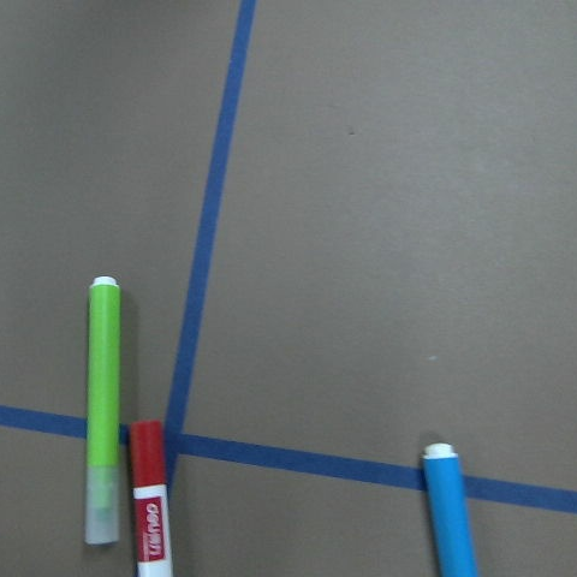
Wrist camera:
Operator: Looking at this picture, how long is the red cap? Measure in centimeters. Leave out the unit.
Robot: 3.0
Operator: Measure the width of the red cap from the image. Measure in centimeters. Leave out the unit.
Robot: 1.6
